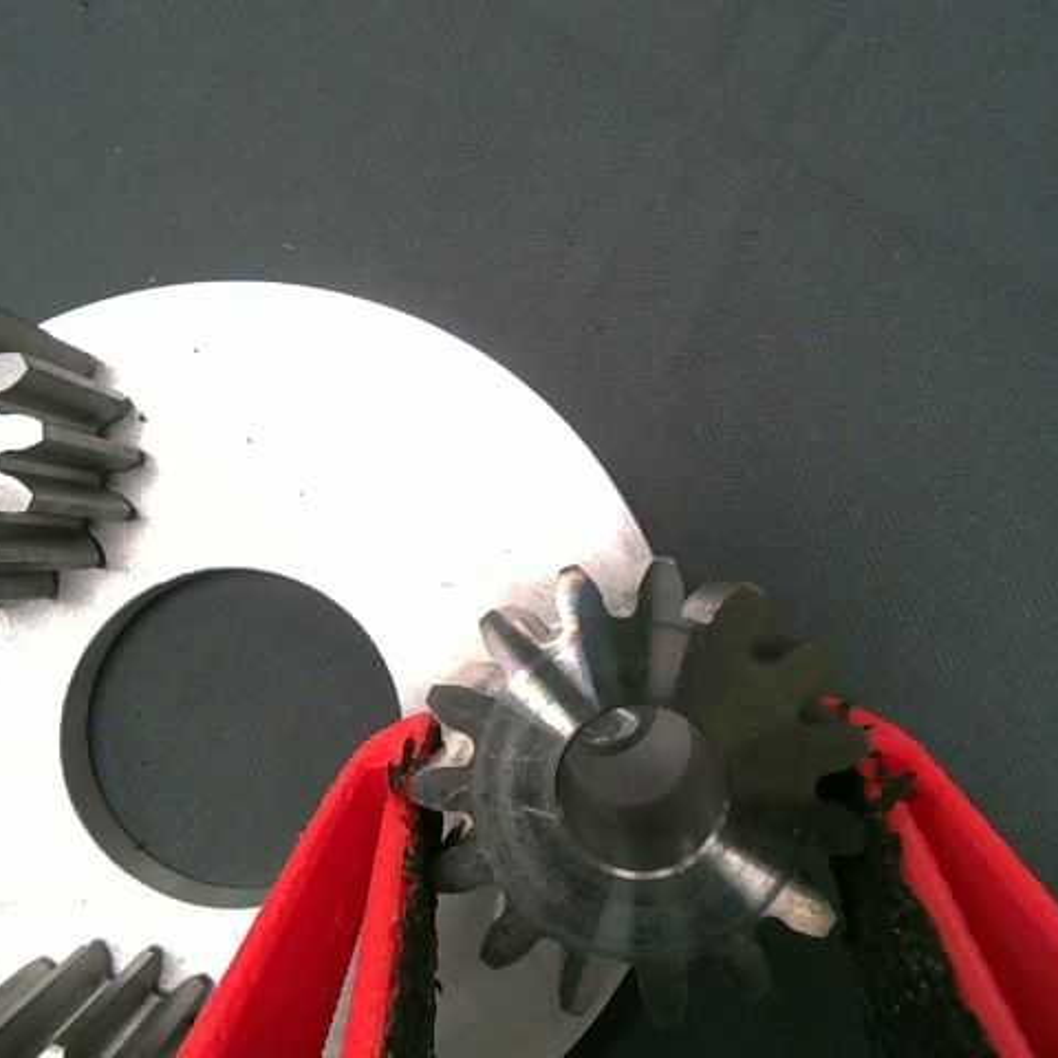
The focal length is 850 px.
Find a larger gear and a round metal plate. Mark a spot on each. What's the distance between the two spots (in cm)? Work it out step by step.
Larger gear: at (671, 821), depth ≈ 7.9 cm
Round metal plate: at (338, 450), depth ≈ 12.7 cm
Gap in the image plane ≈ 5.8 cm
Depth gap = 12.7 - 7.9 = 4.8 cm
Straight-line distance = sqrt(gap in the image plane^2 + depth gap^2) = sqrt(5.8^2 + 4.8^2) = 7.5 cm
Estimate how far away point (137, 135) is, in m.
0.137
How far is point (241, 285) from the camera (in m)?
0.128
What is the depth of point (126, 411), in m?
0.125
